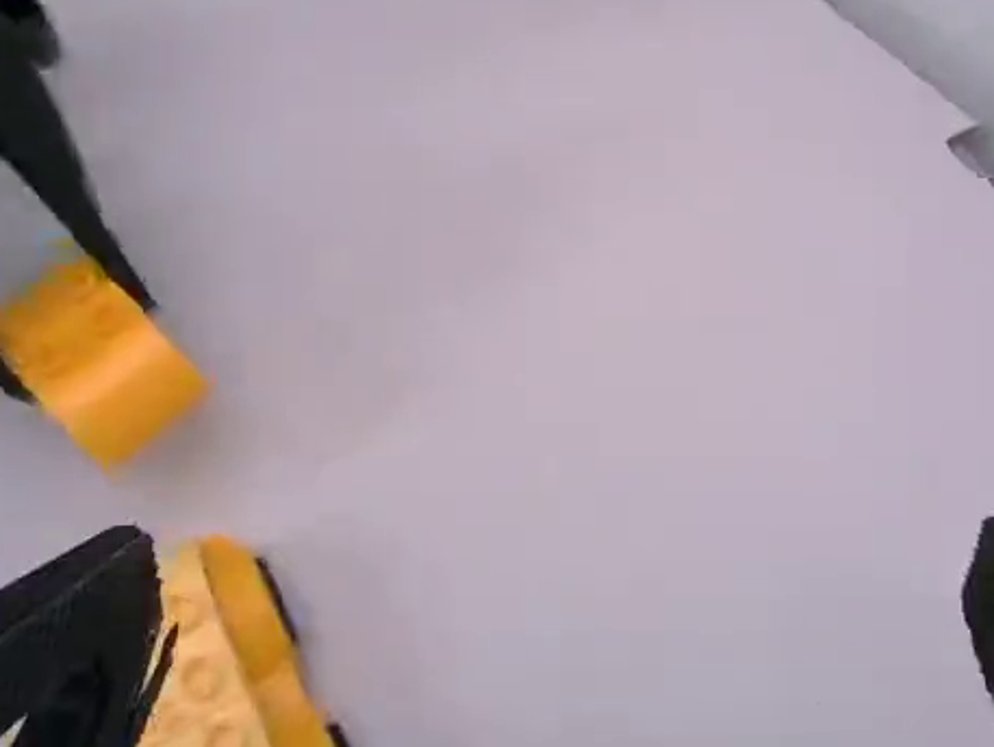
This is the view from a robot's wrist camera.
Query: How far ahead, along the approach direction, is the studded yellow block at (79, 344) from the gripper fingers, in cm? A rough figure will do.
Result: about 11 centimeters
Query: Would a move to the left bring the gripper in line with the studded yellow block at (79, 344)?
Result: yes
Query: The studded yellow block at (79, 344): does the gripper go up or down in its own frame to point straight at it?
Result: down
